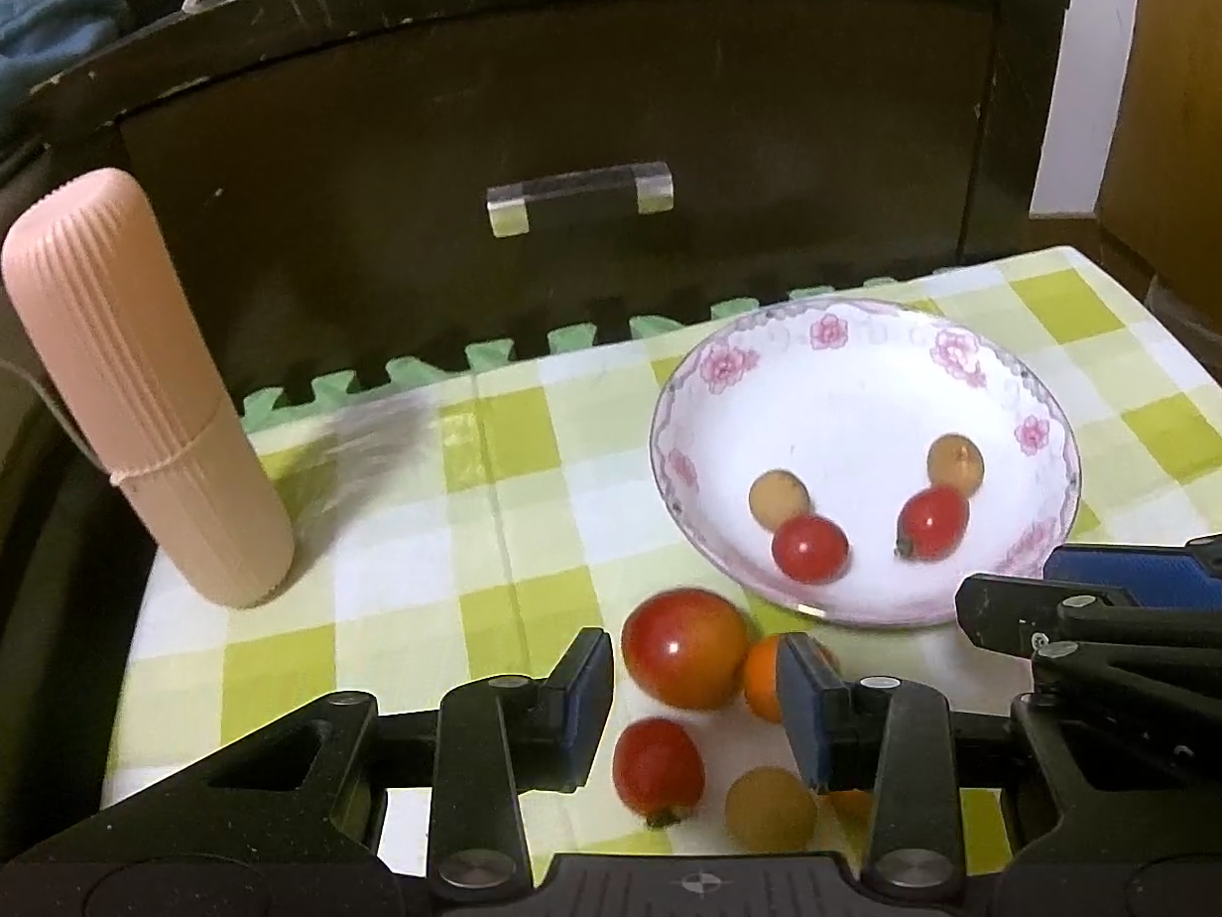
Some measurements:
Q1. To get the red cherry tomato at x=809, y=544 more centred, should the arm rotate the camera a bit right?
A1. yes

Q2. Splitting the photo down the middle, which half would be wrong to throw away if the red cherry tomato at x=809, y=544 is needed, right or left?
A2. right

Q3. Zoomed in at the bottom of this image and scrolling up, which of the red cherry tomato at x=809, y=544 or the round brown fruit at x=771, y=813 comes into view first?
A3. the round brown fruit

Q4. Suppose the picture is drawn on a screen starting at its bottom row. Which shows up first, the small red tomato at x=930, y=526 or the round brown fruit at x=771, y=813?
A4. the round brown fruit

